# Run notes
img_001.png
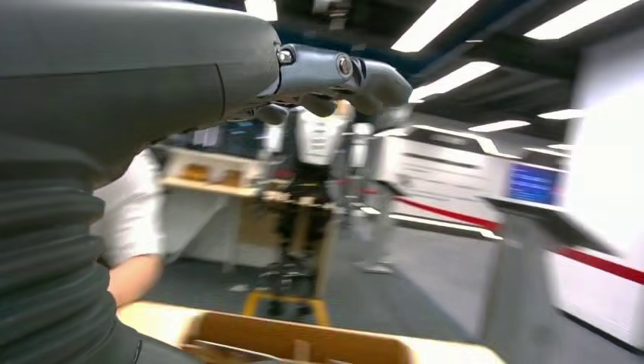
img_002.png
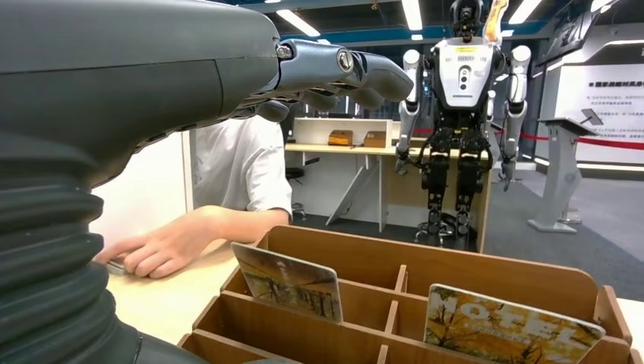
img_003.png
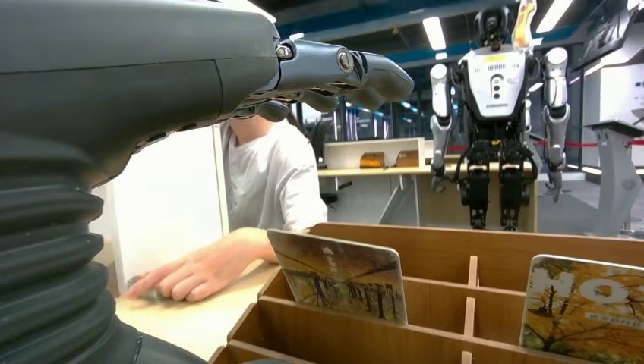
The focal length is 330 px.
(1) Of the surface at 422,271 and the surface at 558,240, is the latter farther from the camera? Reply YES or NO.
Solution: NO
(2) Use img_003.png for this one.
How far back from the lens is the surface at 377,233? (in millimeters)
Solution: around 193 millimeters
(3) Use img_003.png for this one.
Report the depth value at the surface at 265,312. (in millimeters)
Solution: around 163 millimeters
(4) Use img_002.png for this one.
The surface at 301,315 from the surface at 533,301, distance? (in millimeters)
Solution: around 129 millimeters
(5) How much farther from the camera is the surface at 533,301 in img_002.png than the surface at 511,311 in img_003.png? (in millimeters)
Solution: 46 millimeters
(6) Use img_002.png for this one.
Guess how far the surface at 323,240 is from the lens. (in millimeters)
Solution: around 222 millimeters
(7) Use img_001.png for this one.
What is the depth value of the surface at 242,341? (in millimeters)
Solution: around 298 millimeters
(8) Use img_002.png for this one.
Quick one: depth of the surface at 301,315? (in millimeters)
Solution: around 172 millimeters
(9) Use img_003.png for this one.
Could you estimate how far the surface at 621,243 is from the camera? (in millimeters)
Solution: around 137 millimeters
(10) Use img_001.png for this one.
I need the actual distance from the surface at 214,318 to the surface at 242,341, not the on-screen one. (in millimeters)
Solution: around 33 millimeters
